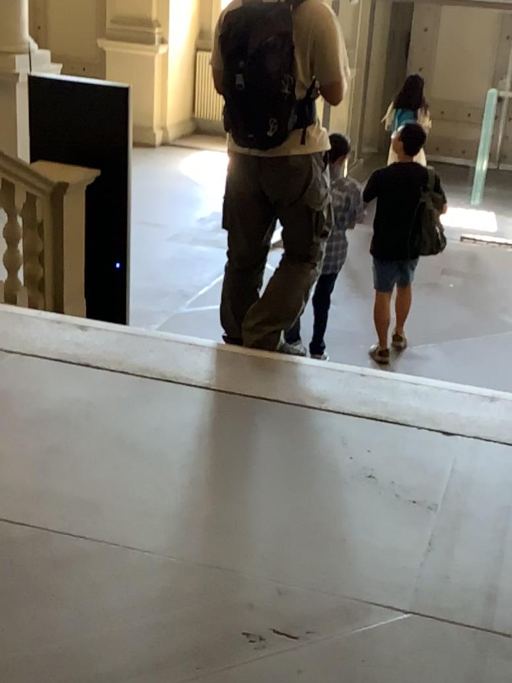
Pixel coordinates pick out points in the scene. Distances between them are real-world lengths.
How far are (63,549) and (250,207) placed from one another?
6.14 feet

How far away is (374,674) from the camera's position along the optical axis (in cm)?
230

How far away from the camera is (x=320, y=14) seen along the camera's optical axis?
390 centimetres

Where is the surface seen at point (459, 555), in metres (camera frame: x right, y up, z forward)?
(0.54, -0.56, 2.77)

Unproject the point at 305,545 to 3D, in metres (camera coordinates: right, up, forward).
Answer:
(0.13, -0.54, 2.78)

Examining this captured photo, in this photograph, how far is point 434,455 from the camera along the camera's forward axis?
10.8 ft

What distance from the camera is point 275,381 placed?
3735 millimetres

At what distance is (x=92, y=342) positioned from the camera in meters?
3.91

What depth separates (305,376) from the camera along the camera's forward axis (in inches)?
149

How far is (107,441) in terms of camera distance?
3.25 meters

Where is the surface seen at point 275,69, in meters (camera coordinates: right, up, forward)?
(0.07, 0.99, 3.80)

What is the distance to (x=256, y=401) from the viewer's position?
3.59 meters

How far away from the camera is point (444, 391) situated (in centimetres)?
371
